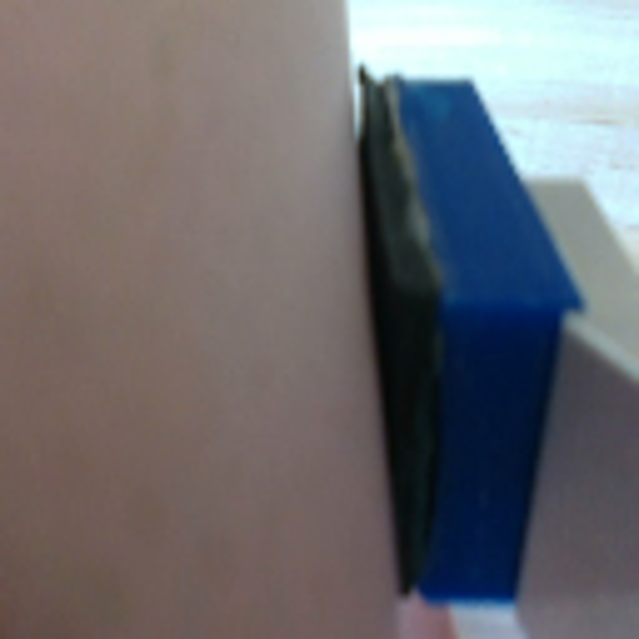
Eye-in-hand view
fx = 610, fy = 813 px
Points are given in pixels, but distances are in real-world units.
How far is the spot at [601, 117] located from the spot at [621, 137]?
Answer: 12 millimetres
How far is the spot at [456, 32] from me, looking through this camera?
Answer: 241 millimetres, roughly.
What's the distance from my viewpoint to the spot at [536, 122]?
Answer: Its depth is about 255 millimetres.
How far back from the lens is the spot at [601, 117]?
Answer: Close to 253 millimetres.
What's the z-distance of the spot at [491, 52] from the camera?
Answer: It's about 243 millimetres away.
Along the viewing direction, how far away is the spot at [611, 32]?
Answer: The spot at [611, 32] sits about 238 millimetres away.
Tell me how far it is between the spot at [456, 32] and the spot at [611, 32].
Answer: Just about 59 millimetres.
